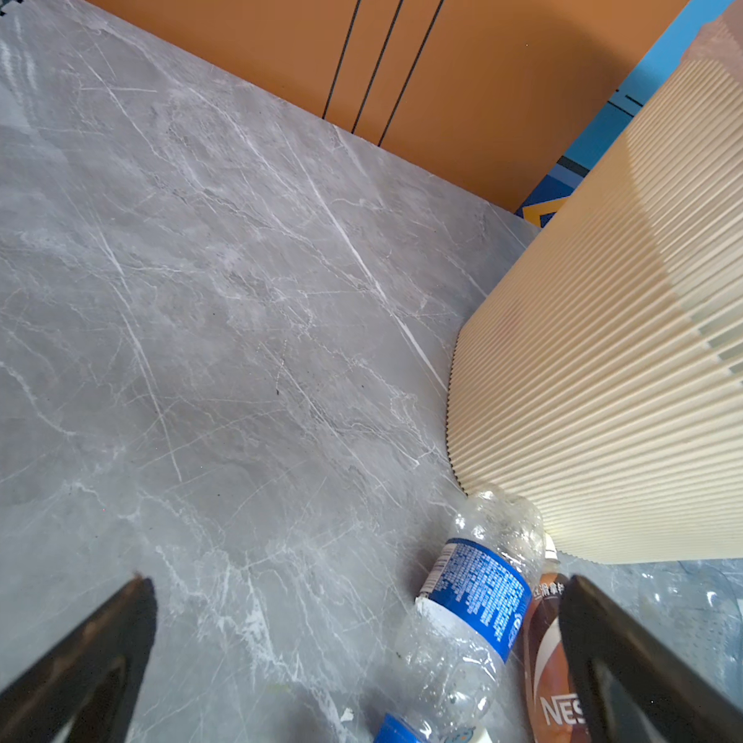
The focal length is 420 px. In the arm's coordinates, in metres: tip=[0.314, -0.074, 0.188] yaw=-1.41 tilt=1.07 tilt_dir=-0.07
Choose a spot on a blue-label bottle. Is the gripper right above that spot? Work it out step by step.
Blue-label bottle: pixel (477, 592)
Where the gripper would land: (234, 628)
Error right in the image: about 0.125 m
Error up in the image: about 0.015 m
Image right, in the arm's axes = (cos(yaw), sin(yaw)) = (cos(-1.41), sin(-1.41)) = (0.160, -0.987)
Image up, in the arm's axes = (-sin(yaw), cos(yaw)) = (0.987, 0.160)
Move = error right * image right + error up * image up = 0.125 * (0.160, -0.987) + 0.015 * (0.987, 0.160) = (0.035, -0.121) m
Goal = tip + move = (0.314, -0.074) + (0.035, -0.121) = (0.349, -0.195) m
Distance to move = sqrt(0.035^2 + (-0.121)^2) = 0.126 m
Lined up (within 0.02 m)? 0.126 >= 0.02, so no
